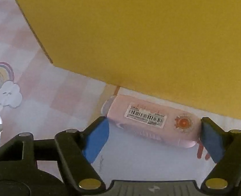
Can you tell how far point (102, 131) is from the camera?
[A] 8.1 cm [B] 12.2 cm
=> [B]
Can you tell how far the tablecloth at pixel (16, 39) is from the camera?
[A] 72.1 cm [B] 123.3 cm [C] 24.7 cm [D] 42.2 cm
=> [C]
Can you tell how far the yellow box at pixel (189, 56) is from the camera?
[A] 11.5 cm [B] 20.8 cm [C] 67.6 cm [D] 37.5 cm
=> [A]
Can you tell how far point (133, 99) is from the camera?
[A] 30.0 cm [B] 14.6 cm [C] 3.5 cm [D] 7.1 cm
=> [B]
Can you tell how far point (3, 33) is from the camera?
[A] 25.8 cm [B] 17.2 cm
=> [A]
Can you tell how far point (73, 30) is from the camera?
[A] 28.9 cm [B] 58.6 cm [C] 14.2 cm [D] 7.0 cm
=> [C]
